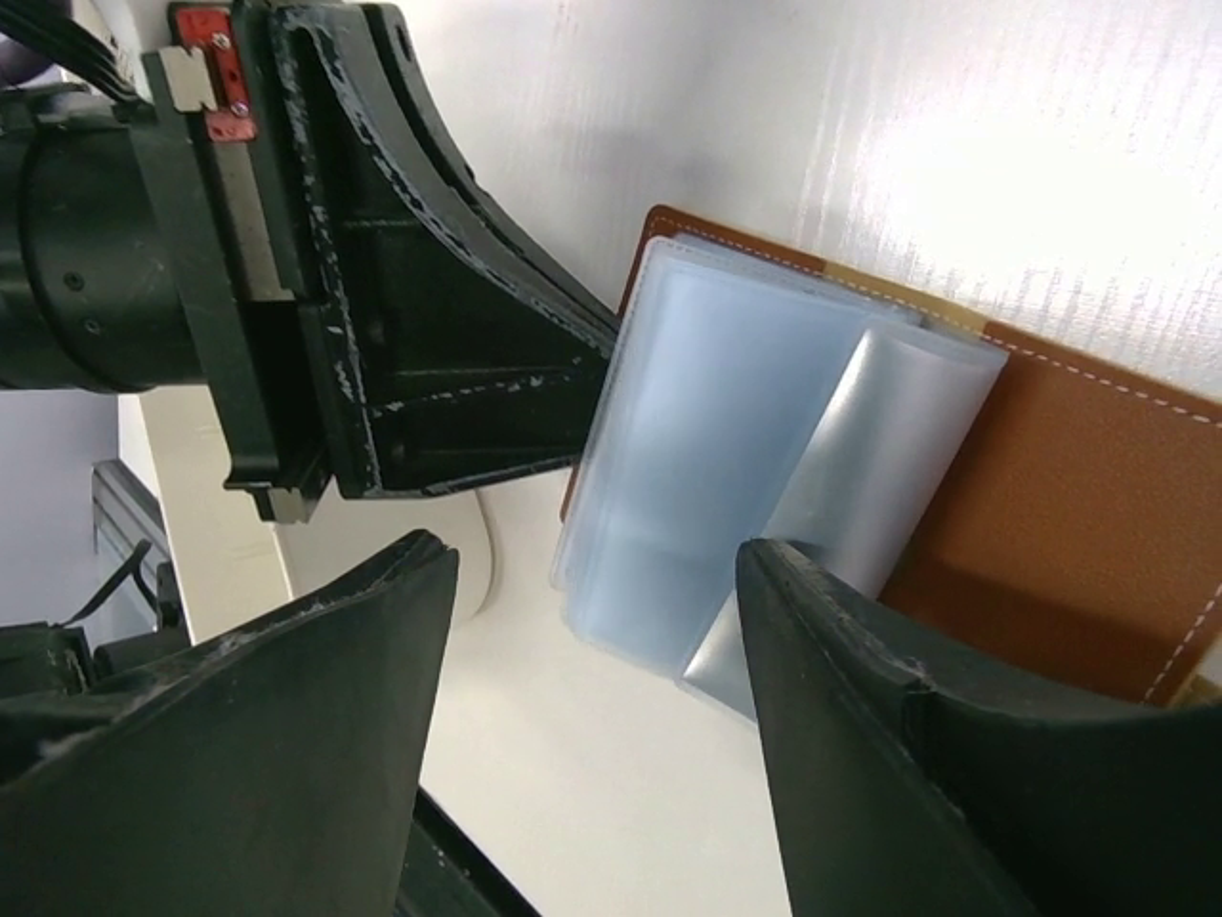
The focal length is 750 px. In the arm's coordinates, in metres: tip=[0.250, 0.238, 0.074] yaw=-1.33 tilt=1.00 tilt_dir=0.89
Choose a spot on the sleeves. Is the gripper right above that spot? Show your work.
Sleeves: at (707, 440)
Going straight down, the gripper lands at: (670, 526)
Gap right in the image ≈ 0.008 m
Gap up in the image ≈ 0.021 m
Image right, in the arm's axes = (cos(yaw), sin(yaw)) = (cos(-1.33), sin(-1.33)) = (0.238, -0.971)
Image up, in the arm's axes = (-sin(yaw), cos(yaw)) = (0.971, 0.238)
Move = gap right × image right + gap up × image up = 0.008 × (0.238, -0.971) + 0.021 × (0.971, 0.238) = (0.022, -0.003) m
New position = tip + move = (0.250, 0.238) + (0.022, -0.003) = (0.272, 0.235) m
Distance to move = √(0.022² + (-0.003)²) = 0.022 m
Lined up (within 0.02 m)? 0.022 ≥ 0.02, so no
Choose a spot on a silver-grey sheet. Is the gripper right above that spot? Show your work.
Silver-grey sheet: at (850, 488)
Going straight down, the gripper lands at: (670, 526)
Gap right in the image ≈ 0.037 m
Gap up in the image ≈ 0.013 m
Image right, in the arm's axes = (cos(yaw), sin(yaw)) = (cos(-1.33), sin(-1.33)) = (0.238, -0.971)
Image up, in the arm's axes = (-sin(yaw), cos(yaw)) = (0.971, 0.238)
Move = gap right × image right + gap up × image up = 0.037 × (0.238, -0.971) + 0.013 × (0.971, 0.238) = (0.021, -0.033) m
New position = tip + move = (0.250, 0.238) + (0.021, -0.033) = (0.271, 0.205) m
Distance to move = √(0.021² + (-0.033)²) = 0.039 m
Lined up (within 0.02 m)? 0.039 ≥ 0.02, so no
